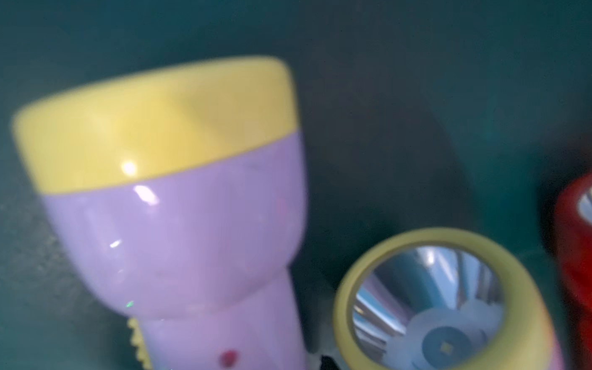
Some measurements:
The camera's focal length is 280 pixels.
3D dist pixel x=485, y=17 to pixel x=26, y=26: 0.12 m.
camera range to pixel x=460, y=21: 0.09 m.
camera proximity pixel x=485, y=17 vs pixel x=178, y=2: Pixel x=178, y=2.
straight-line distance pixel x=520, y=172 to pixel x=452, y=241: 0.04 m.
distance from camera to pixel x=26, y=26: 0.06 m.
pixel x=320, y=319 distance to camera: 0.10 m.
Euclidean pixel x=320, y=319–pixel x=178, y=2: 0.10 m.
